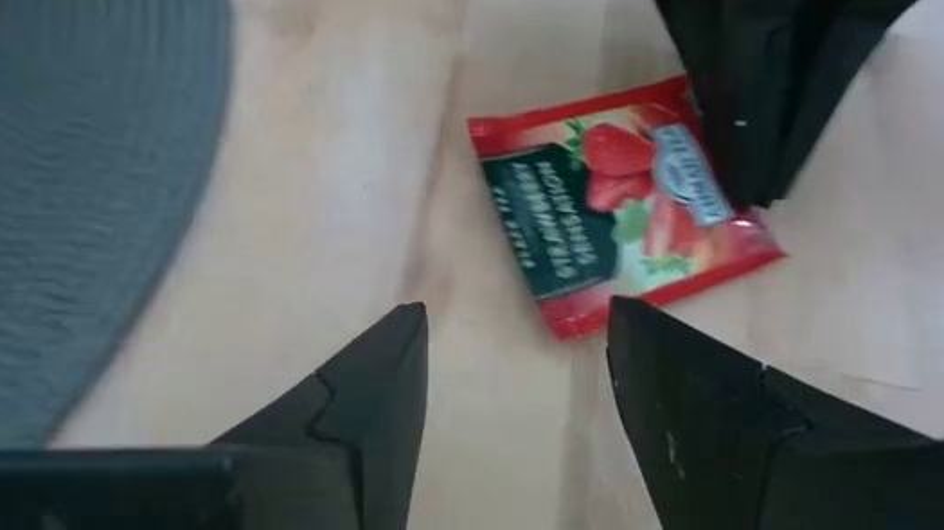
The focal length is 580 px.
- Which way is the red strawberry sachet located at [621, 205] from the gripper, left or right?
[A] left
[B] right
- [B]
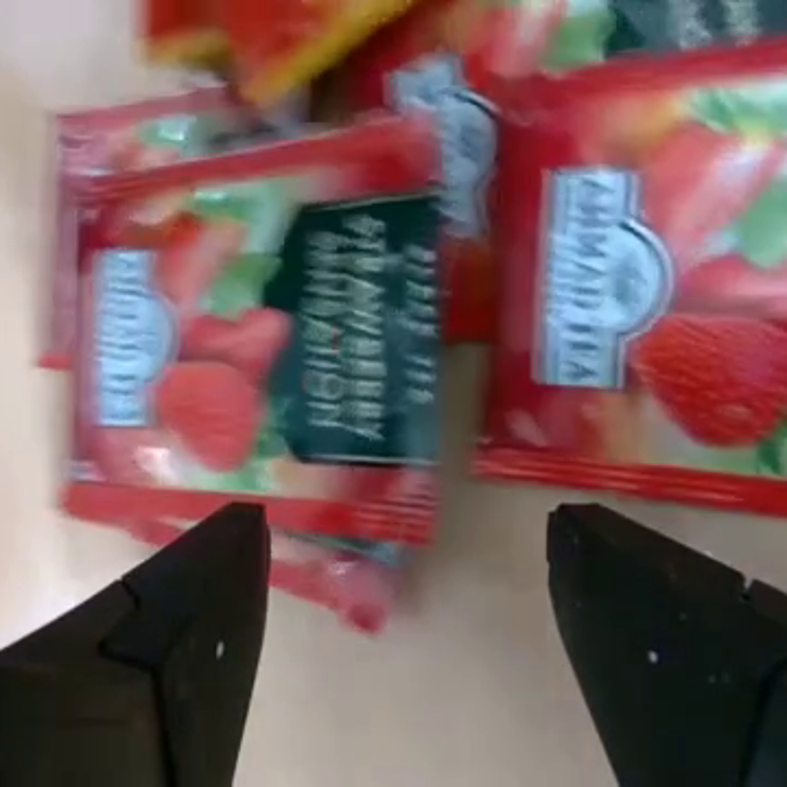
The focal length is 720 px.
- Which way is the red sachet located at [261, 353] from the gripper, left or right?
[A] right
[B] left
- [B]
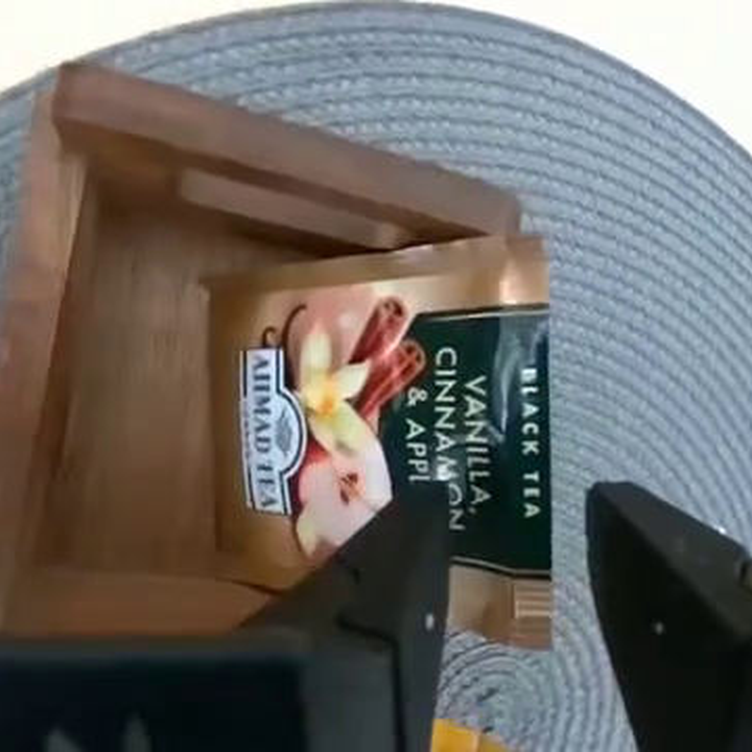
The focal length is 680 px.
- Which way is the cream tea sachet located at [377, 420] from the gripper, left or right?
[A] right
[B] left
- [B]
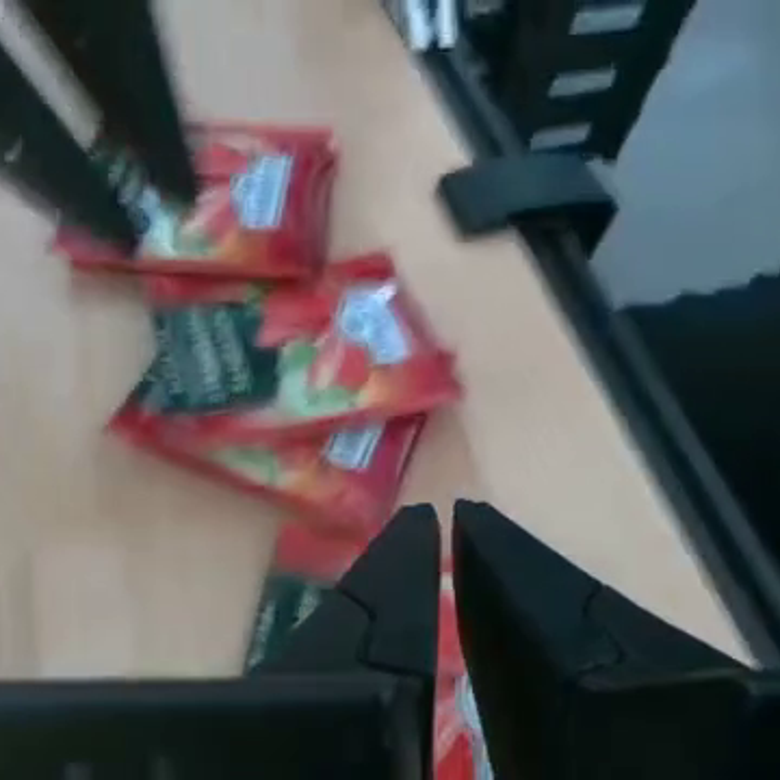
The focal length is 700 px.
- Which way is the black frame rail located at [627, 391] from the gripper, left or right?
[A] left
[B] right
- [B]
